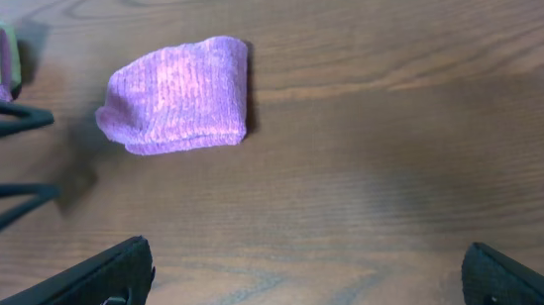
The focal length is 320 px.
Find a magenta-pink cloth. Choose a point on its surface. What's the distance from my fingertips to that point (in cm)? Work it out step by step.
Where the fingertips would meet: at (303, 266), depth ≈ 9.5 cm
Magenta-pink cloth: at (173, 109), depth ≈ 33.8 cm
Ahead = object depth - fingertip depth = 33.8 - 9.5 = 24.3 cm
Right of the fingertips ≈ -13.7 cm
Down from the fingertips ≈ -7.6 cm
Distance = sqrt(ahead^2 + right^2 + down^2) = sqrt(24.3^2 + (-13.7)^2 + (-7.6)^2) = 28.9 cm
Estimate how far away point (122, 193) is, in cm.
35.0
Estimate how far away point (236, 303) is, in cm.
27.5
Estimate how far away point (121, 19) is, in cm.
49.3
